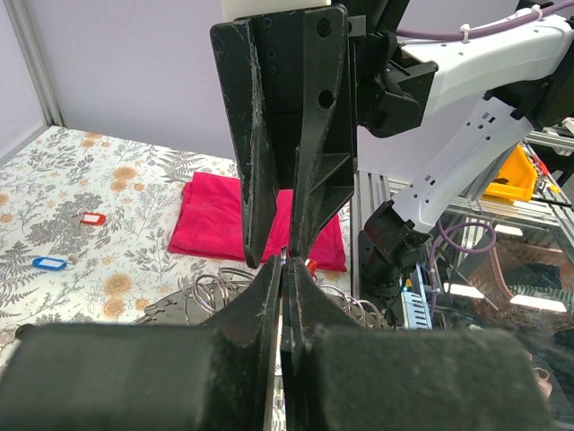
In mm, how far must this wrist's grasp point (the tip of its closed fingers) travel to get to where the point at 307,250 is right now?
23

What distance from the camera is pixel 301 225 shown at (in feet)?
0.519

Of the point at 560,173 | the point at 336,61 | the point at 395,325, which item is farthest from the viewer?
the point at 560,173

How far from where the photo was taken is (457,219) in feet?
2.612

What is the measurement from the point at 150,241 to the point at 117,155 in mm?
272

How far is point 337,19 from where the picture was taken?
158 millimetres

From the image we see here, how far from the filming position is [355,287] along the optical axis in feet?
1.963

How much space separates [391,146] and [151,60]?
1.837 ft

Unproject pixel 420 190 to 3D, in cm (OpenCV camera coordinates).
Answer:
(18.6, -4.2, 49.6)

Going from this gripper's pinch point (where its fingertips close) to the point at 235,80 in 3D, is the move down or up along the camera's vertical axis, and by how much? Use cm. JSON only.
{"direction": "up", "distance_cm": 8.9}

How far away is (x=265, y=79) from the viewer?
18.3 cm

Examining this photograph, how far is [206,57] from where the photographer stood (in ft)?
2.331

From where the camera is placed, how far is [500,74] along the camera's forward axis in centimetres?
34.9

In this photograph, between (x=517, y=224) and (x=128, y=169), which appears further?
(x=517, y=224)

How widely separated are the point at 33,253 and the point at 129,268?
153 mm

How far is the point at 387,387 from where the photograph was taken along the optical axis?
0.098 feet

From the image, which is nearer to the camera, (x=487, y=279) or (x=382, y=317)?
(x=382, y=317)

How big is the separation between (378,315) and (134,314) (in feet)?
1.210

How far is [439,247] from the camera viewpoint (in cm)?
71.4

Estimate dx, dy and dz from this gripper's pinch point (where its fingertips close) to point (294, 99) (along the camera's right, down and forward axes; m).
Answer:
(0.007, -0.082, 0.035)

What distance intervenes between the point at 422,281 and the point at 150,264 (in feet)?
1.574

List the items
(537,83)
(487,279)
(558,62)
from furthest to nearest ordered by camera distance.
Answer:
(487,279)
(537,83)
(558,62)

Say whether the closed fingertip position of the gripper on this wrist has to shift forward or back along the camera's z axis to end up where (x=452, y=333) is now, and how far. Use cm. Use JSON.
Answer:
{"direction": "back", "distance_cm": 11.6}

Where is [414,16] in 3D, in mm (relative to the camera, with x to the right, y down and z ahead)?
(228, -370, 628)

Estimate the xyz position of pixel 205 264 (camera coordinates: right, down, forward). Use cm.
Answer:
(-14.0, 7.5, 58.6)

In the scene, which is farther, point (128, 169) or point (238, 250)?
point (128, 169)

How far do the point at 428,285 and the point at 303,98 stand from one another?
0.544 m
